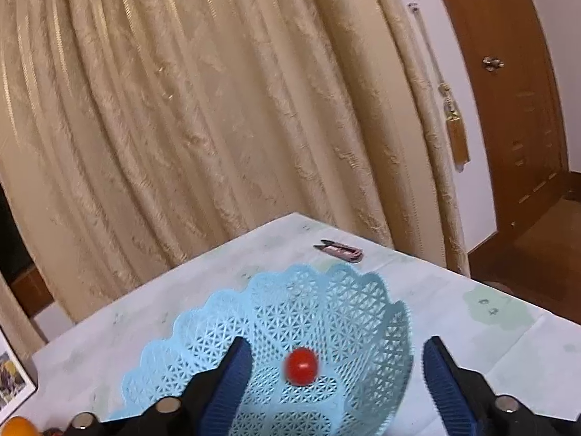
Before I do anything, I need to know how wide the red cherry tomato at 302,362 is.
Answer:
2.5 centimeters
